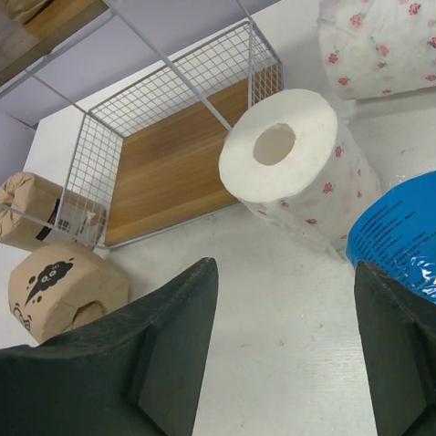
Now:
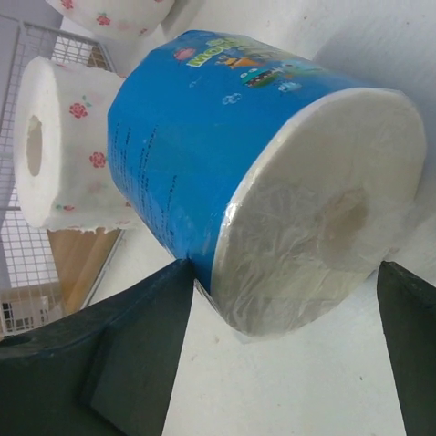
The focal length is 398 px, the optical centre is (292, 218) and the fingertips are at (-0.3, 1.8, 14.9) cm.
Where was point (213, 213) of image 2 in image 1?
out of view
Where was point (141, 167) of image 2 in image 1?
[416, 241]
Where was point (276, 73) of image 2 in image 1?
out of view
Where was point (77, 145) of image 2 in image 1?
[326, 173]
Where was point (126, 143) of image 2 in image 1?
[405, 218]
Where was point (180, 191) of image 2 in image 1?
out of view
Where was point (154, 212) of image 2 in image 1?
[413, 271]
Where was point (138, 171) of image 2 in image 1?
[409, 240]
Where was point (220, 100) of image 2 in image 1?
out of view
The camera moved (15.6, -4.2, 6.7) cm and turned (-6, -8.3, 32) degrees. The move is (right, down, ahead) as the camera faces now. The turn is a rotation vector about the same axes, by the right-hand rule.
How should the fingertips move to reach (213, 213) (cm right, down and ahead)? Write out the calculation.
Same point in image 1: out of view, so can't triangulate
Depth by eye ≈ 12.3 cm
Right of the camera = (x - centre x) * depth / focal length = (213 - 292) * 12.3 / 398 = -2.4 cm
Down from the camera = (y - centre y) * depth / focal length = (213 - 218) * 12.3 / 398 = -0.2 cm
Offset = (right, down, depth) - fingertips = (-2.4, -0.2, 12.3) - (-0.3, 1.8, 14.9) = (-2.1, -2.0, -2.6) cm
Would the fingertips close on that exact spot? no
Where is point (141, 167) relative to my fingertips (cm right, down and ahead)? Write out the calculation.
Same point in image 1: (416, 241)
Lens distortion: small
Corrected for the turn = (416, 241) rotated by (6, 8.3, -32) degrees = (462, 111)
Shift in x = 462 - 141 = 321 px
Pixels from centre = 462 - 292 = 170 px
Depth = (focal length * move right - pixels from centre * move ahead) / shift = (398 * 15.6 - 170 * 6.7) / 321 = (6208.8 - 1139) / 321 = 5069.8 / 321 = 15.8 cm
Right of the camera = (x - centre x) * depth / focal length = (141 - 292) * 15.8 / 398 = -6.0 cm
Down from the camera = (y - centre y) * depth / focal length = (167 - 218) * 15.8 / 398 = -2.0 cm
Offset = (right, down, depth) - fingertips = (-6.0, -2.0, 15.8) - (-0.3, 1.8, 14.9) = (-5.7, -3.8, 0.9) cm
Would the fingertips close on that exact spot? no
